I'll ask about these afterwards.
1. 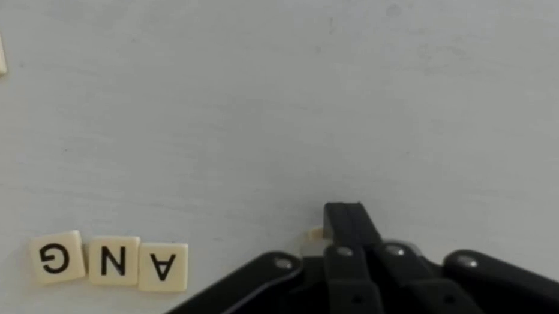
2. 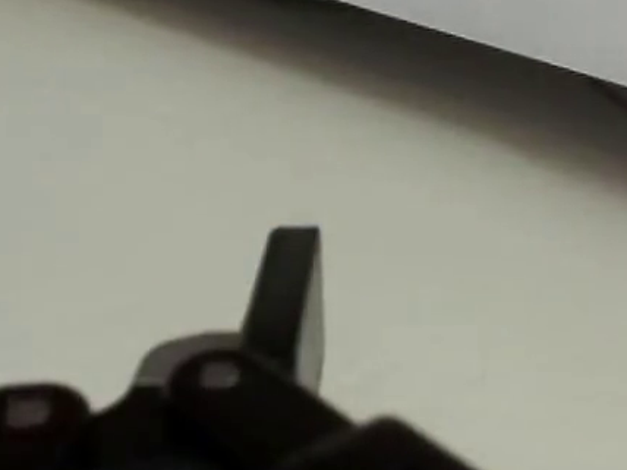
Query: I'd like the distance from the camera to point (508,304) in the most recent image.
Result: approx. 511 mm
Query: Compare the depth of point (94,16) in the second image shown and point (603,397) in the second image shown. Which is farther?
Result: point (94,16) in the second image shown
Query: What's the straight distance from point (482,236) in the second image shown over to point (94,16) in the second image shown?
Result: approx. 281 mm
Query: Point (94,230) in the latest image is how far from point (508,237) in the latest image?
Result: approx. 205 mm
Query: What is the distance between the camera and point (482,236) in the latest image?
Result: approx. 548 mm
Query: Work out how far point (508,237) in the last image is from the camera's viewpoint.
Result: approx. 549 mm
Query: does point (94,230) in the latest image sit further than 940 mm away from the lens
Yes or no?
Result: no
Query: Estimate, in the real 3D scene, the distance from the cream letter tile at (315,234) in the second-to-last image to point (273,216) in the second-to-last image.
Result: approx. 19 mm
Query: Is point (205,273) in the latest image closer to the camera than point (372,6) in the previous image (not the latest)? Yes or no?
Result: no
